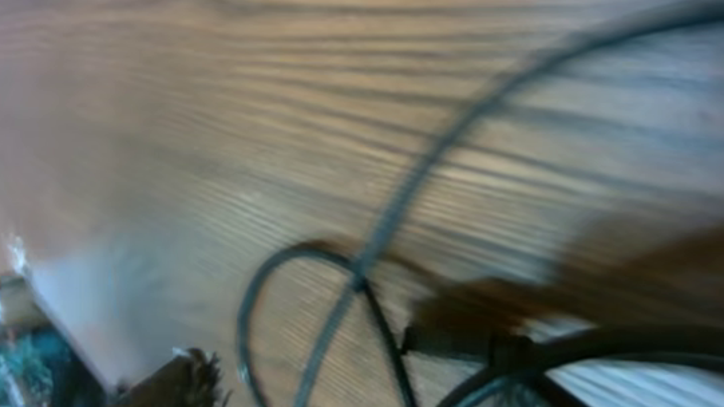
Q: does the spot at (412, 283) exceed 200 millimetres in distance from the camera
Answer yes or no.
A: no
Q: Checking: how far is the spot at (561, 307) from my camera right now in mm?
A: Around 104 millimetres.
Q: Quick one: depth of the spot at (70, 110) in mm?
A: Around 319 millimetres.
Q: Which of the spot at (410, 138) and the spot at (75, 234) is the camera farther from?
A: The spot at (75, 234) is the farther one.
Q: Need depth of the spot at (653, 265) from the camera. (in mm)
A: About 88 millimetres from the camera.
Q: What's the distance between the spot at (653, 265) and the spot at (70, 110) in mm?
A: I get 369 millimetres.
